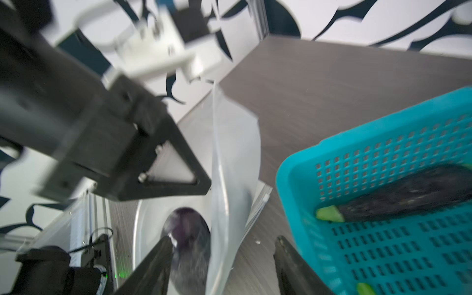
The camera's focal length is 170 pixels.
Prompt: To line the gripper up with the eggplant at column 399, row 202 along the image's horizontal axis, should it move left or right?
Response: right

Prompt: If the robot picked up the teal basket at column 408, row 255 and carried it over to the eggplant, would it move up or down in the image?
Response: up

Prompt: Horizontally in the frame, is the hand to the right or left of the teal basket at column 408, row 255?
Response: left

